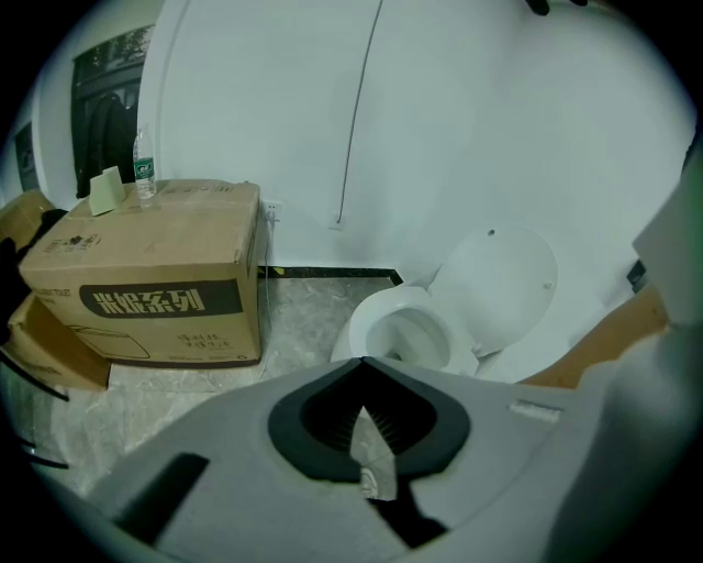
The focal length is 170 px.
**Question:** Which is closer to where the photo was taken from, the spot at [280, 241] or the bowl near [404, 330]?
**Answer:** bowl near [404, 330]

**Question:** Which is closer to where the photo was taken from, the spot at [347, 200] or the spot at [308, 163]?
**Answer:** spot at [308, 163]

**Question:** Which is closer to where the photo was taken from, the spot at [454, 278] or the spot at [460, 357]?
**Answer:** spot at [460, 357]

